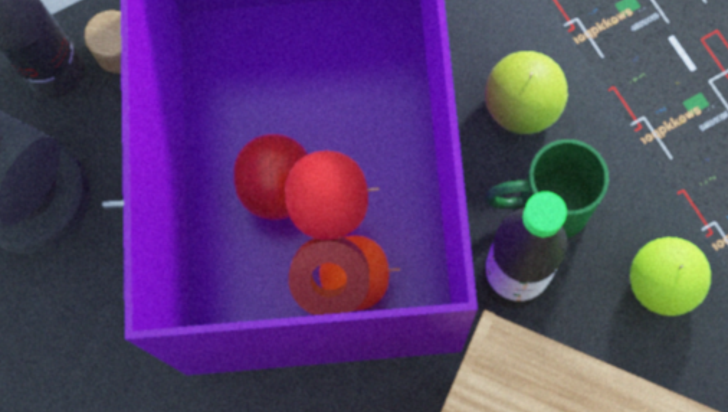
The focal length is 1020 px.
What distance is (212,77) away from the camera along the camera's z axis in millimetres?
1048

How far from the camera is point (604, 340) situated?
37.80 inches

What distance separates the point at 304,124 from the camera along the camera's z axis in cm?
102.9

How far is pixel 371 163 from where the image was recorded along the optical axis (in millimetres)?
1015

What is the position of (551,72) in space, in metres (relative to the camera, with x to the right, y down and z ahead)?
(0.178, -0.126, 0.965)

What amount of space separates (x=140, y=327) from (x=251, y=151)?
226 mm

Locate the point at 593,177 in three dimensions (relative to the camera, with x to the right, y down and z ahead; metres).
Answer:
(0.215, -0.026, 0.953)

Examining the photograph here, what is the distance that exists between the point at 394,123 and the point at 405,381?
0.256m

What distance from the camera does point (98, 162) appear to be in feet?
3.378

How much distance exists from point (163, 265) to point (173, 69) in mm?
221

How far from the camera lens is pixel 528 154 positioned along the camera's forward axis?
1015 millimetres

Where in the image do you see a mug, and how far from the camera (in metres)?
(561, 177), 1.002 metres

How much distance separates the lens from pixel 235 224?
3.291 feet

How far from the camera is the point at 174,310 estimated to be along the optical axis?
0.912 metres

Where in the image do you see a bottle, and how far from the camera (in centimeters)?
(16, 22), 91.0 centimeters
